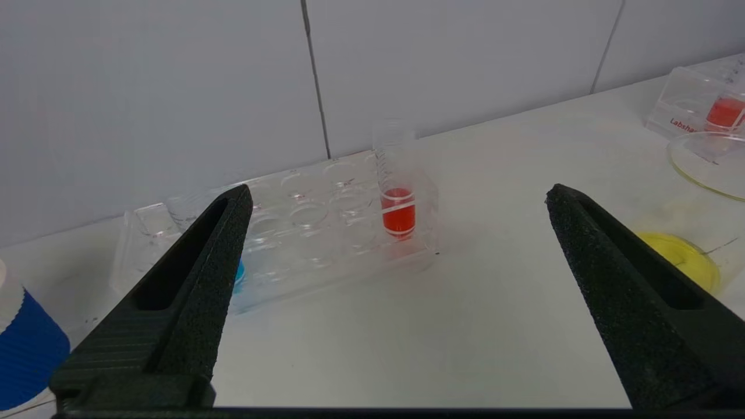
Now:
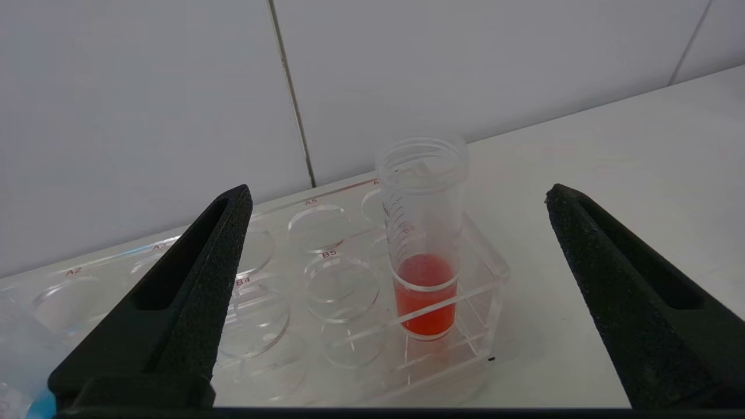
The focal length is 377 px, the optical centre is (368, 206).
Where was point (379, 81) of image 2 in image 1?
[376, 83]
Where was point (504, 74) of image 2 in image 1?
[463, 80]
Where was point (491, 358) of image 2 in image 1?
[437, 253]
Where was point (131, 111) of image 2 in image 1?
[219, 98]
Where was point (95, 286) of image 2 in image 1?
[188, 211]
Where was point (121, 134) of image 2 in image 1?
[211, 112]
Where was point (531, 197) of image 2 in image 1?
[476, 165]
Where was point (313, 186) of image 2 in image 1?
[329, 158]
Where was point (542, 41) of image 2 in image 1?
[489, 58]
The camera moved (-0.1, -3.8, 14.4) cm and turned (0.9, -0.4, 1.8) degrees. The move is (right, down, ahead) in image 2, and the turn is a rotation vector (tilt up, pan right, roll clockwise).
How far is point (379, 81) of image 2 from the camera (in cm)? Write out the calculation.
Same point in image 1: (376, 83)
Lens distortion: small
Corrected for the turn = (376, 83) rotated by (-0.9, 0.4, -1.8) degrees = (375, 89)
Parallax in y = 89 - 81 = 8 px, too small to triangulate
Depth by eye ~ 28.4 cm
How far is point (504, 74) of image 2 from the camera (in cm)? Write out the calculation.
Same point in image 1: (463, 80)
Lens distortion: small
Corrected for the turn = (463, 80) rotated by (-0.9, 0.4, -1.8) degrees = (461, 83)
Parallax in x = 461 - 504 = -43 px
Pixels from centre = 461 - 368 = 93 px
Depth = (focal length * move right - pixels from centre * move ahead) / parallax = (377 * (-0.1) - 93 * 14.4) / (-43) = (-37.7 - 1339.2) / (-43) = -1376.9 / (-43) = 32.0 cm
